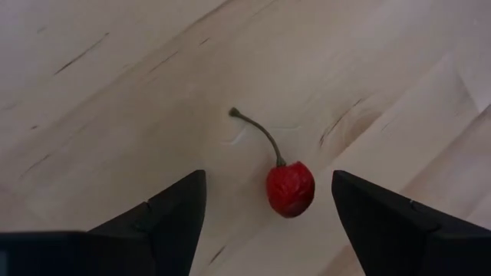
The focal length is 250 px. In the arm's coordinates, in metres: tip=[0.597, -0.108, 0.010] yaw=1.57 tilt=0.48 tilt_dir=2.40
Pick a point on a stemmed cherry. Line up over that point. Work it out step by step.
Stemmed cherry: pixel (291, 188)
Where the gripper would land: (270, 183)
Offset right in the image ≈ 0.003 m
Offset up in the image ≈ 0.001 m
Image right, in the arm's axes = (cos(yaw), sin(yaw)) = (cos(1.57), sin(1.57)) = (0.001, 1.000)
Image up, in the arm's axes = (-sin(yaw), cos(yaw)) = (-1.000, 0.001)
Move = offset right * image right + offset up * image up = 0.003 * (0.001, 1.000) + 0.001 * (-1.000, 0.001) = (-0.001, 0.003) m
New position = tip + move = (0.597, -0.108) + (-0.001, 0.003) = (0.596, -0.105) m
Distance to move = sqrt((-0.001)^2 + 0.003^2) = 0.003 m
Lined up to begin with (within 0.02 m)? 0.003 < 0.02, so yes
